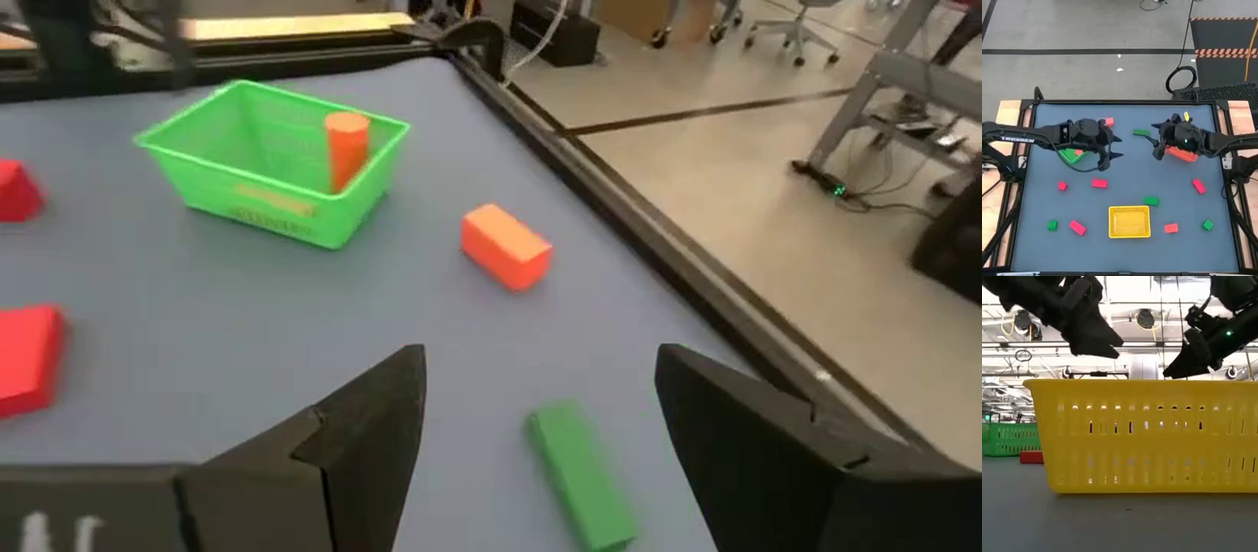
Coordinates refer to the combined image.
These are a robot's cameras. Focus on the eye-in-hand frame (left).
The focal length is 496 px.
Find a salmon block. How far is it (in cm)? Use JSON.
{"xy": [506, 244], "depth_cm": 33.0}
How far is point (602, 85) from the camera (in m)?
2.723
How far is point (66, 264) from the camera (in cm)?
30.7
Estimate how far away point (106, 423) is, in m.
0.239
